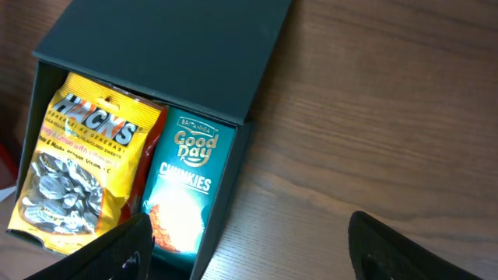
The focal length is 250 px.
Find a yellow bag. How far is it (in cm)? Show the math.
Pixel: (99, 120)
Opposite edges: (53, 250), (111, 88)
Span in the image = √((111 - 53)² + (250 - 88)²) = 172 px
True span ≈ 16.9 cm
Depth = focal length × true span / span in the image = 250 × 16.9 / 172 = 24.6 cm
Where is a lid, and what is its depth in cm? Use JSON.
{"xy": [182, 50], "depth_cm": 21.9}
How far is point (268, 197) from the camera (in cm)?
28.6
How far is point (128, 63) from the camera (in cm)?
21.6
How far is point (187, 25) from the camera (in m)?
0.23
